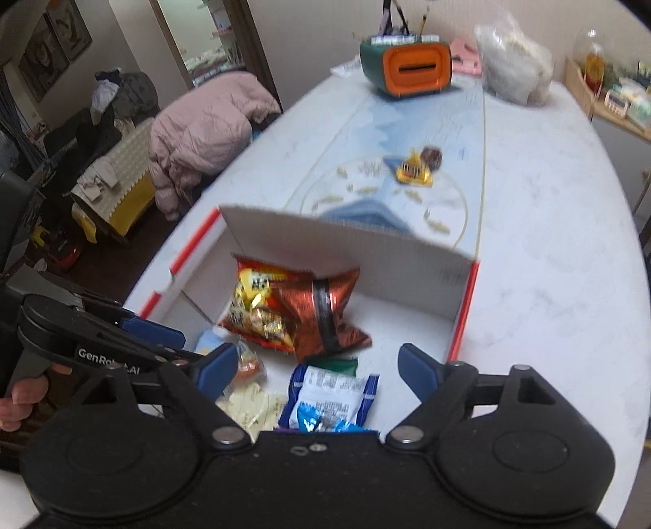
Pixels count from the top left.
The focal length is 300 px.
the spot at pixel column 121, row 171 range from camera ... 146.5 centimetres
real distance the spot at pixel column 521, row 152 to the spot at pixel column 397, row 346 ... 44.8 centimetres
closest to lens, the spot at pixel column 397, row 346 or the spot at pixel column 104, row 477 ... The spot at pixel column 104, row 477
Distance (the spot at pixel column 104, row 477, the spot at pixel column 121, row 171) ... 196.5 centimetres
relative depth the spot at pixel column 210, row 90 wrt the spot at pixel column 549, row 309 ... 69.7 centimetres
less depth (the spot at pixel column 521, row 152 vs the spot at pixel column 477, row 53) ... The spot at pixel column 521, row 152
